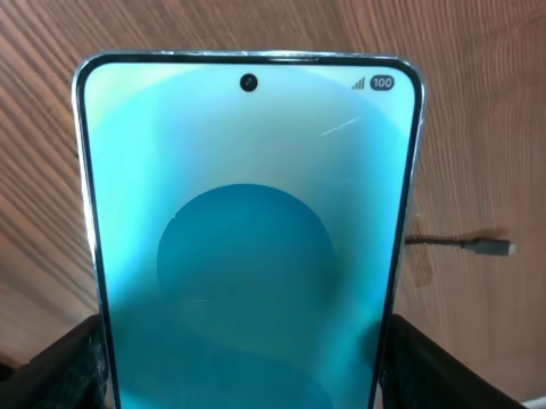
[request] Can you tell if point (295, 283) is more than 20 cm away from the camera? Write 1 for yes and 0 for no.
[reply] 0
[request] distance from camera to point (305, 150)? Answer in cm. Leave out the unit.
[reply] 7.6
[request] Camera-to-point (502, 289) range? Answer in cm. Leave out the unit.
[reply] 33.9
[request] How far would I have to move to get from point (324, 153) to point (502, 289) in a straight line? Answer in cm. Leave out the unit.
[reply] 33.7
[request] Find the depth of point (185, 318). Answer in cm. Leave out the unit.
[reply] 8.7
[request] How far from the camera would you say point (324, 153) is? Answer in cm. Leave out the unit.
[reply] 7.7
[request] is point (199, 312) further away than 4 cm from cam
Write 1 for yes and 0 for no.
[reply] 1
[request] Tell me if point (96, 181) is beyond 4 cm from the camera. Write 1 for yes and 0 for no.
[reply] 1
